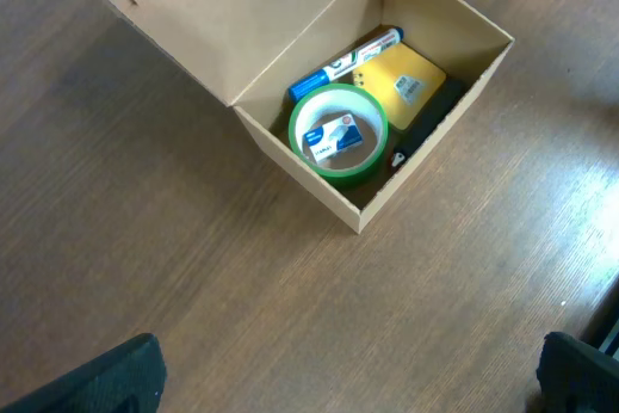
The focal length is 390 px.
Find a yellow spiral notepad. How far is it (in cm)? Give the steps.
Position in the image: (398, 76)
Edge pixels: (377, 57), (424, 104)
Apparent span = √((424 - 377)² + (104 - 57)²) = 66 px
True span ≈ 6.9 cm
Depth = focal length × true span / apparent span = 390 × 6.9 / 66 = 40.8 cm
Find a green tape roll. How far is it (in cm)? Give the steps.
Position in the image: (338, 97)
Edge pixels: (303, 97), (378, 165)
Apparent span = √((378 - 303)² + (165 - 97)²) = 101 px
True span ≈ 9.2 cm
Depth = focal length × true span / apparent span = 390 × 9.2 / 101 = 35.5 cm
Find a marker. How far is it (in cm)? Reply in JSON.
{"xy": [340, 67], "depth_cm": 36.4}
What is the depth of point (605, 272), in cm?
37.6
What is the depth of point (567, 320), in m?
0.368
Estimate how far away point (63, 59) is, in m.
0.419
